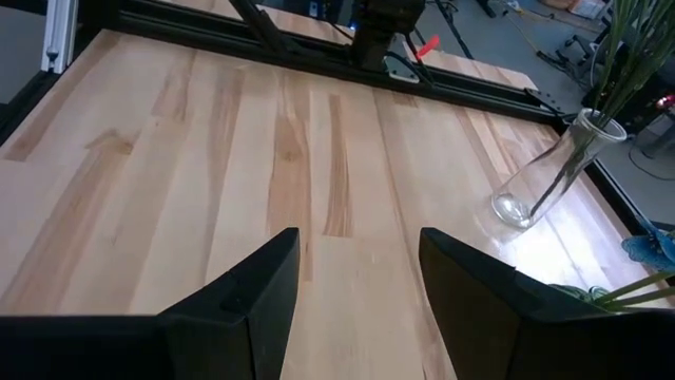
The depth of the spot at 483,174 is 46.0 cm.
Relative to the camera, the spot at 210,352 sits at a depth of 4.5 cm.
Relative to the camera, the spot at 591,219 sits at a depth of 46.4 cm.
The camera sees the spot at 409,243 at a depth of 34.9 cm.
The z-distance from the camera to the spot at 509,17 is 393.8 cm.
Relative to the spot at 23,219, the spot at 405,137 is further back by 20.5 cm.
